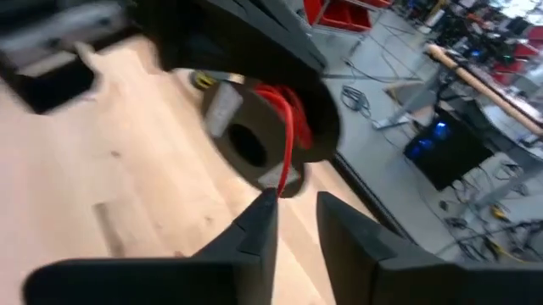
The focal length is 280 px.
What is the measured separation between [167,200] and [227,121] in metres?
0.203

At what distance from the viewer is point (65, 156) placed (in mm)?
292

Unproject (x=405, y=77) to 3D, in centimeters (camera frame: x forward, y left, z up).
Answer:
(386.7, -188.4, 108.1)

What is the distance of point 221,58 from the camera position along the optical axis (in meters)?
0.132

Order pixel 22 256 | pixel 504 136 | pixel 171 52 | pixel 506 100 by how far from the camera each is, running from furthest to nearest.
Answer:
pixel 504 136 → pixel 506 100 → pixel 22 256 → pixel 171 52

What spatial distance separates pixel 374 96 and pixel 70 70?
3.156 meters

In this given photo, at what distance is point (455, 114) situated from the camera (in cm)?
212.8

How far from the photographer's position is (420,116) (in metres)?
3.060

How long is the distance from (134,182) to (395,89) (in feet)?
11.786

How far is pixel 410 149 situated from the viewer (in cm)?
236.7

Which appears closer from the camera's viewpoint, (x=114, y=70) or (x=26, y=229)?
(x=26, y=229)

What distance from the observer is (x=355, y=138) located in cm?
218.2

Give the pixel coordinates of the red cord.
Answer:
(288, 138)

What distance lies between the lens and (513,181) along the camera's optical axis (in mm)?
2042

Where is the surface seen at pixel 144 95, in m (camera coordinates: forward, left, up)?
(0.403, 0.189, 0.086)

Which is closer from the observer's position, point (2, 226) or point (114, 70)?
point (2, 226)

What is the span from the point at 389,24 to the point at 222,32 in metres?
5.676

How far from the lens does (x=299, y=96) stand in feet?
0.434
